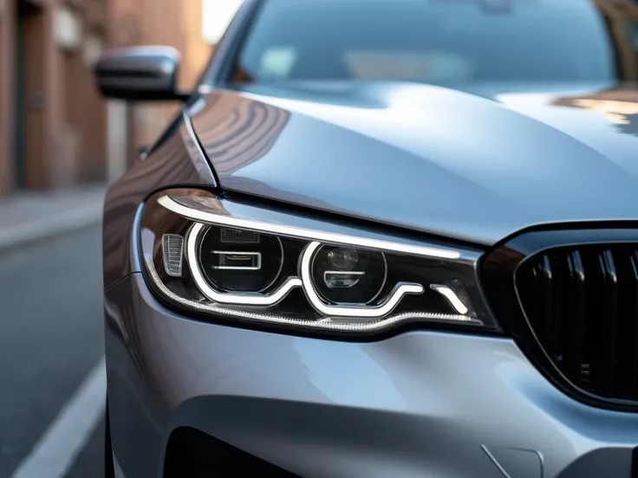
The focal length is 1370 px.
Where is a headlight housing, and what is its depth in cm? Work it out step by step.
Pixel: (301, 269)
Endpoints: (139, 241), (483, 303)
Size in the image = sqrt((483 - 139)^2 + (303 - 241)^2) = 350 px
Real size ≈ 52.6 cm
Distance = focal length * real size / size in the image = 1370 * 52.6 / 350 = 205.9 cm
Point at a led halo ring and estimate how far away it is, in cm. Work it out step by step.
Pixel: (348, 309)
Endpoints: (299, 275), (422, 293)
Size in the image = sqrt((422 - 299)^2 + (293 - 275)^2) = 124 px
Real size ≈ 18.4 cm
Distance = focal length * real size / size in the image = 1370 * 18.4 / 124 = 203.3 cm
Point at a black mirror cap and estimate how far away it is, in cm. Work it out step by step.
Pixel: (139, 74)
Endpoints: (95, 74), (177, 74)
Size in the image = 177 - 95 = 82 px
Real size ≈ 20.8 cm
Distance = focal length * real size / size in the image = 1370 * 20.8 / 82 = 347.5 cm
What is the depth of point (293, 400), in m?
1.952
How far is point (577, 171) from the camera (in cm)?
214.0
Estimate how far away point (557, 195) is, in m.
2.065
